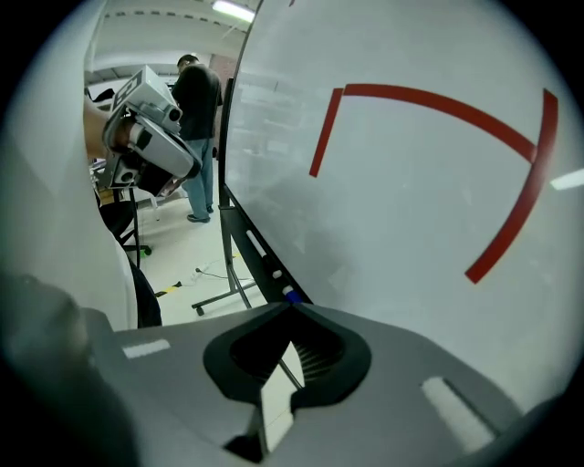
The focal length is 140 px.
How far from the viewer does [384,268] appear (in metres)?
0.088

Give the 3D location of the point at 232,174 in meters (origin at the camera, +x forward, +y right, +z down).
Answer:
(0.326, -0.156, -0.151)

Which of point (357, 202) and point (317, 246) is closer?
point (357, 202)

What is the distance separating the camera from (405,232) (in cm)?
7.3

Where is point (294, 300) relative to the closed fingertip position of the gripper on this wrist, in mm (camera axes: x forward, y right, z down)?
(59, 10, 34)

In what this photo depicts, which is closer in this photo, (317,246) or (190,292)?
(317,246)

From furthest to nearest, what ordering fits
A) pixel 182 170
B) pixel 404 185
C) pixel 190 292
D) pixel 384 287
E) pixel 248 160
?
pixel 190 292, pixel 248 160, pixel 182 170, pixel 384 287, pixel 404 185

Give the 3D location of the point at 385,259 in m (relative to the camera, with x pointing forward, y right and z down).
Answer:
(0.087, 0.067, 0.019)

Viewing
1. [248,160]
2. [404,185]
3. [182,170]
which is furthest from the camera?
[248,160]

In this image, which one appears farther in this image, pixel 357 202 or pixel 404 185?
pixel 357 202

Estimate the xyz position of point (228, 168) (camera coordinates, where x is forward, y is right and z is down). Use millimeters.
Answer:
(345, -178, -181)

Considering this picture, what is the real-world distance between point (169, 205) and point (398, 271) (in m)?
2.268

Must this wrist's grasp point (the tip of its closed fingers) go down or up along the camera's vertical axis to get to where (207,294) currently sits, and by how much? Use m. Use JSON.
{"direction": "down", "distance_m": 0.390}

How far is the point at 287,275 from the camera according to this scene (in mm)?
197

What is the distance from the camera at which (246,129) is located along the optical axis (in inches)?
8.54

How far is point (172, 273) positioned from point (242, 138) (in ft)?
3.919

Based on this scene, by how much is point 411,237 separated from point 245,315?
117mm

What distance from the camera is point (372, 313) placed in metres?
0.100

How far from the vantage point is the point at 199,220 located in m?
1.365

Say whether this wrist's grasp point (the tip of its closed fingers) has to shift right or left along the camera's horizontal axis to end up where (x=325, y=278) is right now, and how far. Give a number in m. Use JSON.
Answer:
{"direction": "right", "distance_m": 0.042}

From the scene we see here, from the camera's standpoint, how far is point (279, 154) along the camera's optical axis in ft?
0.514

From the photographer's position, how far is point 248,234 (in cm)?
24.6

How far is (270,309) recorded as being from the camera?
92 millimetres

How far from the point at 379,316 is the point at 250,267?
0.557 feet

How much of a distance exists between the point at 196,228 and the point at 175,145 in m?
1.509

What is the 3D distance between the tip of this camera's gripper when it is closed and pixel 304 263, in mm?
62

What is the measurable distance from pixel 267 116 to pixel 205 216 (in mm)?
1523
